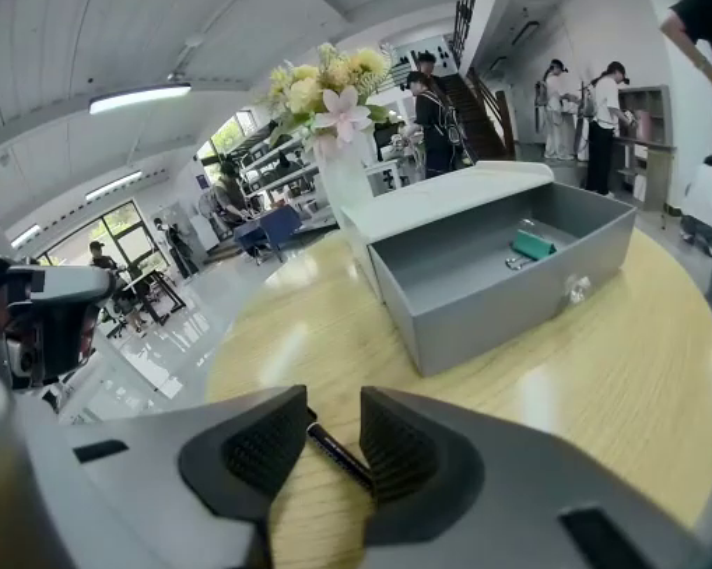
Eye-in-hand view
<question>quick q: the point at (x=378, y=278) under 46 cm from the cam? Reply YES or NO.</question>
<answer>YES.</answer>
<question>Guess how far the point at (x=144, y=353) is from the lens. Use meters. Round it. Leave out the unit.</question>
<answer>1.81</answer>
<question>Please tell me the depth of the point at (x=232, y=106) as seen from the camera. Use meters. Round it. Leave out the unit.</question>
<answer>2.74</answer>
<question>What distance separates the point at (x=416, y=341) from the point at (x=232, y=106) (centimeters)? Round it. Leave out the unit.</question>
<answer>473</answer>
